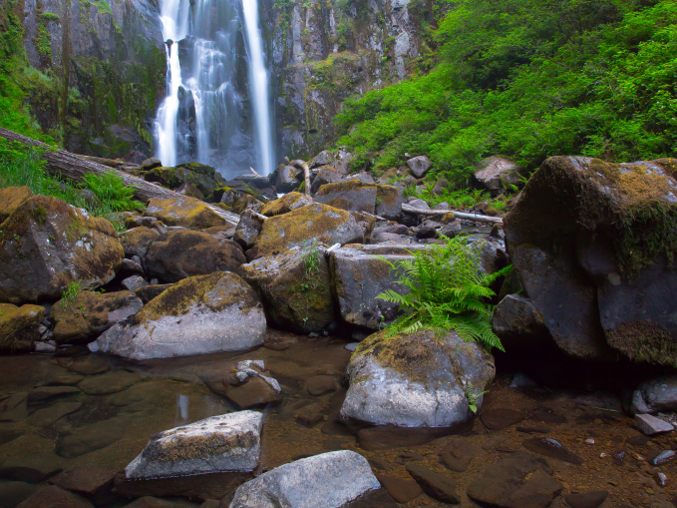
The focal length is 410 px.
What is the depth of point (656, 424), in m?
2.525
